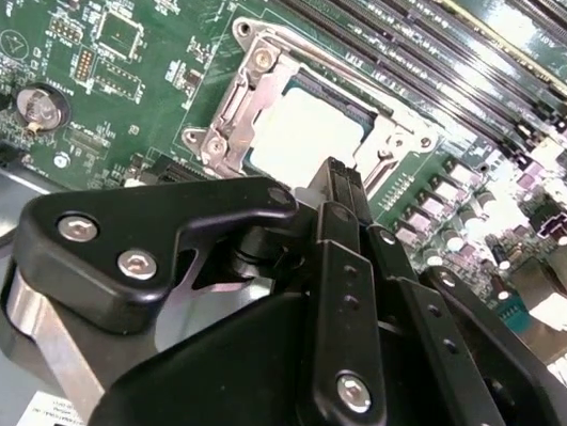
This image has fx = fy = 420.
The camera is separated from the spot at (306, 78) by 18 centimetres.
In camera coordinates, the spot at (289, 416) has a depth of 6 centimetres.
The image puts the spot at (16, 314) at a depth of 8 centimetres.
